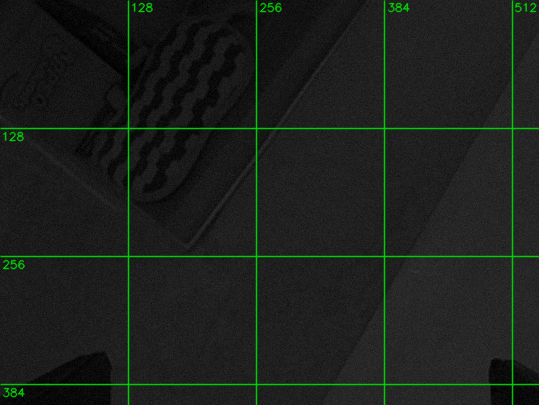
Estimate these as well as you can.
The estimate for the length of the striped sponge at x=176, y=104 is 17.3 centimeters.
